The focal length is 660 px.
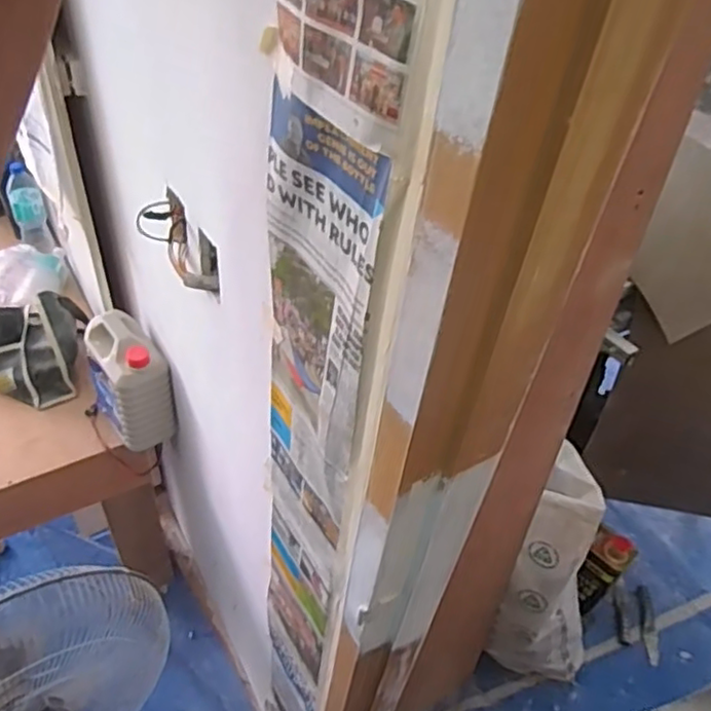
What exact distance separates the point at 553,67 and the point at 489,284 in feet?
0.41

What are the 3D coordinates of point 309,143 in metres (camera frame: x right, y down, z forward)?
(-0.034, -0.140, 0.447)

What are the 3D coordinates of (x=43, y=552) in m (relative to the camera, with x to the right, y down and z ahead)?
(-0.864, 0.547, 1.677)

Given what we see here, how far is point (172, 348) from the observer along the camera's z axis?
1.13 metres

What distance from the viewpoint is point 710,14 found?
2.309ft

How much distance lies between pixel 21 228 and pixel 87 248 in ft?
1.54

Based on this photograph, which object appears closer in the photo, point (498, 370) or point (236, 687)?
point (498, 370)

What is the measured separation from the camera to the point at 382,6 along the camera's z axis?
0.35 metres

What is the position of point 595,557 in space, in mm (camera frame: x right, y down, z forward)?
(567, 497, 1667)

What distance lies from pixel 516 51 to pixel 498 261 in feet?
0.41

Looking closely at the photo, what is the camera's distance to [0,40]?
0.688 feet

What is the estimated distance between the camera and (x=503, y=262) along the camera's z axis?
0.41 meters

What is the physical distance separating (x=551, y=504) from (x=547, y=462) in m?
0.14

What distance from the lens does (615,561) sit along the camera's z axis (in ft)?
5.42

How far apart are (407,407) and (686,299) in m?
1.03

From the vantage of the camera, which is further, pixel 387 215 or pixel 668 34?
pixel 387 215

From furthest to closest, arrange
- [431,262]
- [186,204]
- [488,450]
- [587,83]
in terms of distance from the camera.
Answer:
[186,204] > [488,450] > [431,262] > [587,83]

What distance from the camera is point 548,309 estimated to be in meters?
0.45

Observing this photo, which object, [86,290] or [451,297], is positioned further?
[86,290]

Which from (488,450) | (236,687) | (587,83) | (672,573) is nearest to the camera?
(587,83)

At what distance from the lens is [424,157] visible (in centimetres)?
36.6

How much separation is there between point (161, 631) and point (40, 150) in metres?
0.94

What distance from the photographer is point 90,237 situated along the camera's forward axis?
1.20 metres
